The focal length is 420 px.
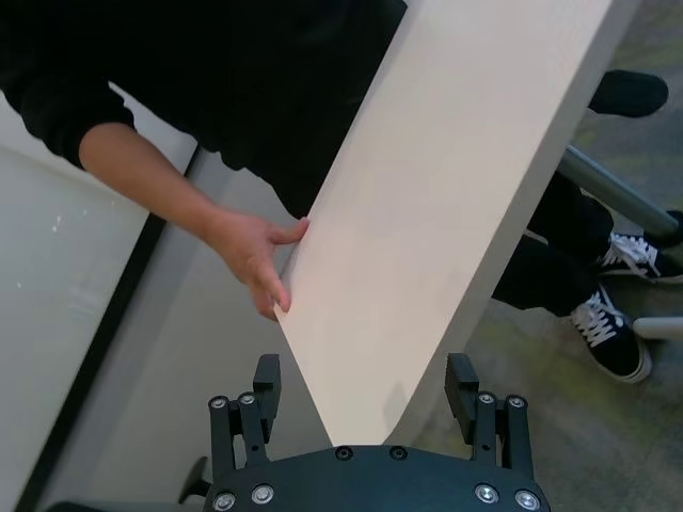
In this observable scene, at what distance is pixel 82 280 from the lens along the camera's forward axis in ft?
4.247

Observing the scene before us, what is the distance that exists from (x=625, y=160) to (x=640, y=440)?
2.312 feet

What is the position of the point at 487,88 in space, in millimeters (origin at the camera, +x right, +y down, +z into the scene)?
(103, -118, 284)

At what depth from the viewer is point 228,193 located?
1.372m

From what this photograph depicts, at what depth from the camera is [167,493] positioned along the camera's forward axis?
1.504 meters

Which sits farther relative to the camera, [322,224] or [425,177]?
[322,224]

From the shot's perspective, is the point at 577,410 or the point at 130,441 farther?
the point at 130,441

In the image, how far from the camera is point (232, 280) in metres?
1.429

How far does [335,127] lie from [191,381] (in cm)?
114.8

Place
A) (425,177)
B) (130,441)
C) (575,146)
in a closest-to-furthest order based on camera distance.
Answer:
(425,177)
(575,146)
(130,441)

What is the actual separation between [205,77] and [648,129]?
3.678 ft

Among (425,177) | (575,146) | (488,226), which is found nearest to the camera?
(488,226)

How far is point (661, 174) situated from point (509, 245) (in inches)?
42.03

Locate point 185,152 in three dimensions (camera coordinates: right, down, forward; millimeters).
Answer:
(-468, -335, 1290)

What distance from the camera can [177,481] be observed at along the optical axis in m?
1.508

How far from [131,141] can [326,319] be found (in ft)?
1.255

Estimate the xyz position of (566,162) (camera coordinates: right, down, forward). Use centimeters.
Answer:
(23.8, -10.1, 43.1)

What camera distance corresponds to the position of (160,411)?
4.726 feet

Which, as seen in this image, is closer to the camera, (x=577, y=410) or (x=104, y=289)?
(x=577, y=410)

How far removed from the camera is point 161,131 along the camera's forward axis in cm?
126.5

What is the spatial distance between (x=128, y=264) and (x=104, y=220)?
0.152 meters

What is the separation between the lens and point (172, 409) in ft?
4.759

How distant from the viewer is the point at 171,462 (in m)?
1.487
